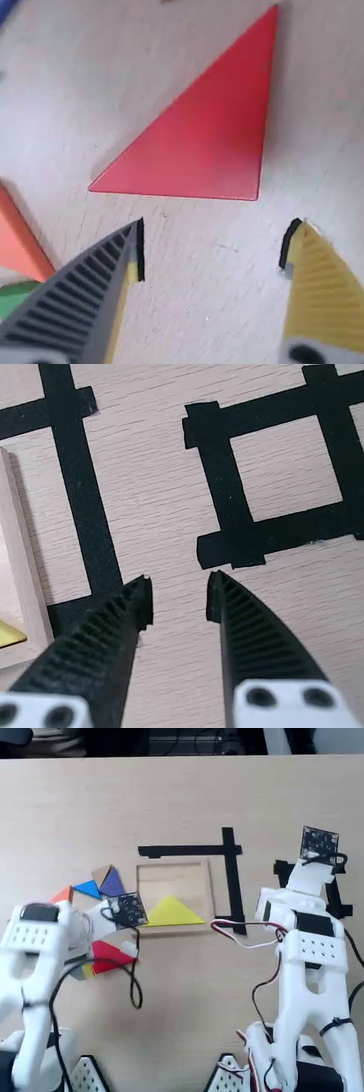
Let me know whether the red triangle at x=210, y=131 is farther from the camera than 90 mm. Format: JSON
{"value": true}
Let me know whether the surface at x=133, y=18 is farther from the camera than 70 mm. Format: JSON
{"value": true}
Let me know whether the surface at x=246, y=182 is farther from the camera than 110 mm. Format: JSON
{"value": true}
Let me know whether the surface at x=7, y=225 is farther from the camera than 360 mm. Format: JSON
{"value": false}
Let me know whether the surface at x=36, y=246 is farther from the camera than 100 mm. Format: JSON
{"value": true}
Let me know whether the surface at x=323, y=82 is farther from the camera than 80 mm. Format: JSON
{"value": true}
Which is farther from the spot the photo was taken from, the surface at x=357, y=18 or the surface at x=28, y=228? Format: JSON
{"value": "surface at x=28, y=228"}
